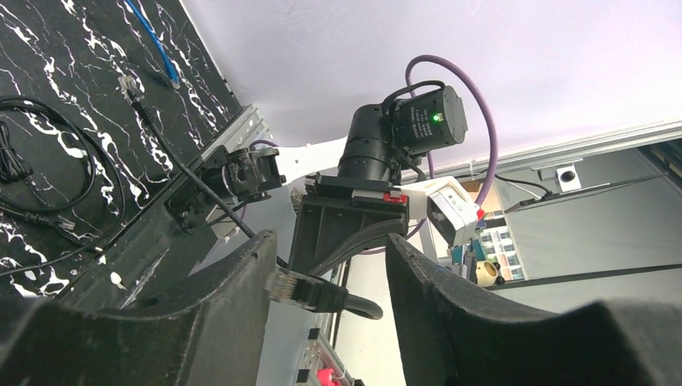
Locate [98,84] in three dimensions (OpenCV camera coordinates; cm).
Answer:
(-32.1, -15.1, 46.7)

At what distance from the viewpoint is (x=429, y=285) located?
0.285ft

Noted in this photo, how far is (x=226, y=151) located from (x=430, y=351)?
0.67 metres

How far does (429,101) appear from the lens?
33.6cm

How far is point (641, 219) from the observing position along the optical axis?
2.88 meters

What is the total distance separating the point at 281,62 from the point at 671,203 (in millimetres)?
3670

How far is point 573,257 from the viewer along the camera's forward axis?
113.08 inches

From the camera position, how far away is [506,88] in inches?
28.21

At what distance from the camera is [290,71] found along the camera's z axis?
76.6 cm

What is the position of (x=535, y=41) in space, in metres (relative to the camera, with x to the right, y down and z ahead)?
(0.382, -0.295, 0.655)

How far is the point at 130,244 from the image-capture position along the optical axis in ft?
1.53

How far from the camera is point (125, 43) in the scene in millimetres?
523

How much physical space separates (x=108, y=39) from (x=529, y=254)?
3.33 m

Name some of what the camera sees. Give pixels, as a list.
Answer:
- plug [309, 292]

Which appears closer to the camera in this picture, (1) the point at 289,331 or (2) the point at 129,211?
(2) the point at 129,211

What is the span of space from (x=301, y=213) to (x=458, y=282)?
248 mm

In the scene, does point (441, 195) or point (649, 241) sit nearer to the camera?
point (441, 195)

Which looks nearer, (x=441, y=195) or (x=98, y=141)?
(x=441, y=195)
